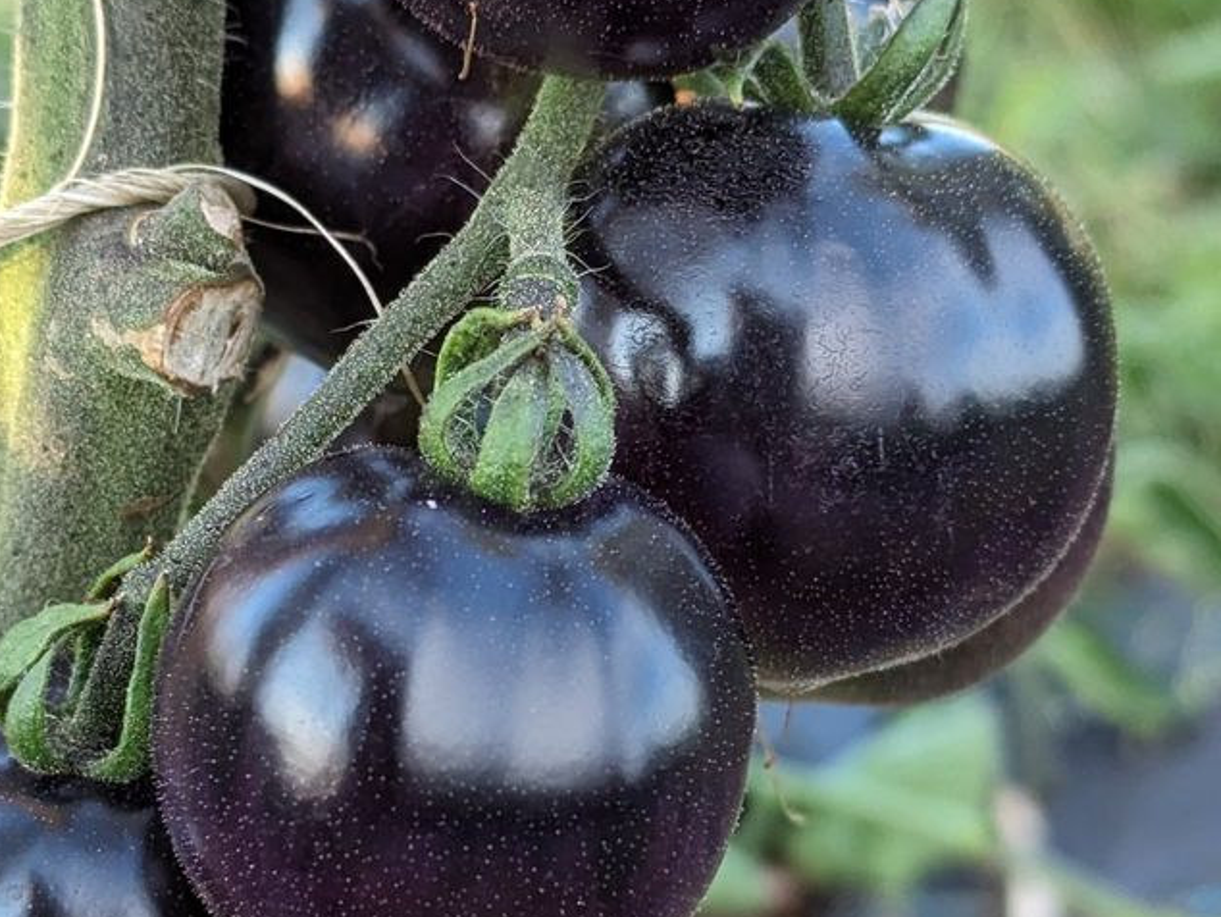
What's the z-distance of the surface at column 659, row 646 from the camera?

0.231 m

Say the depth of the dark purple tomato at column 449, row 744.

0.228 m

how about the green calyx at column 871, row 51, is it farther than 0.2 m from the camera

yes

Does the surface at column 193, row 257 lie farther from the camera than the surface at column 405, row 887?

yes

Measure how far the dark purple tomato at column 449, row 744 and the green calyx at column 871, row 51 are from each other.

0.093 m

